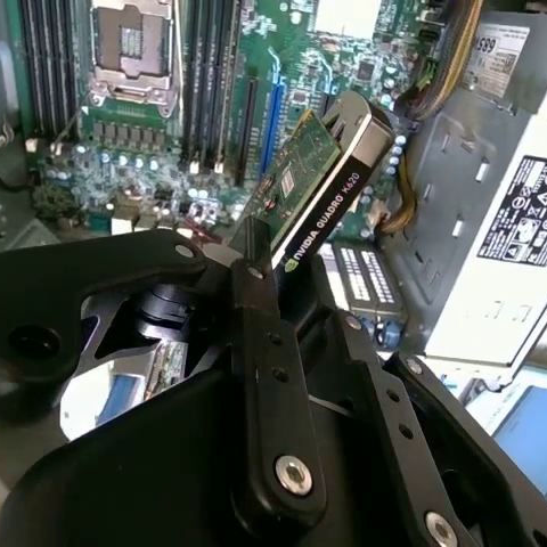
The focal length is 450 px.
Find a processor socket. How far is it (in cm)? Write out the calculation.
Pixel: (133, 40)
Opposite edges: (94, 58), (173, 58)
Size in pixels = 173 - 94 = 79 px
True size ≈ 6.3 cm
Depth = focal length * true size / size in pixels = 450 * 6.3 / 79 = 35.9 cm
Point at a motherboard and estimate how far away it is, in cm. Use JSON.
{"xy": [162, 105], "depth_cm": 36.5}
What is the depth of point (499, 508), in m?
0.081
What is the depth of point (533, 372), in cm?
51.2
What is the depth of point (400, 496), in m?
0.066
